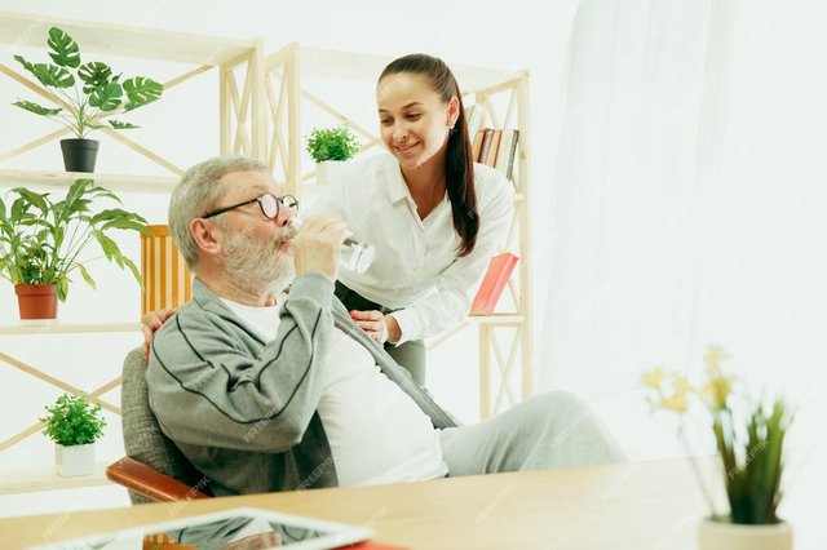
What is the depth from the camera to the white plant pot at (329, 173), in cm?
307.2
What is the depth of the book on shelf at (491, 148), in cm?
347.1
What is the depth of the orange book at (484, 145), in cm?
347.1
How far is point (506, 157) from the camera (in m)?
3.46
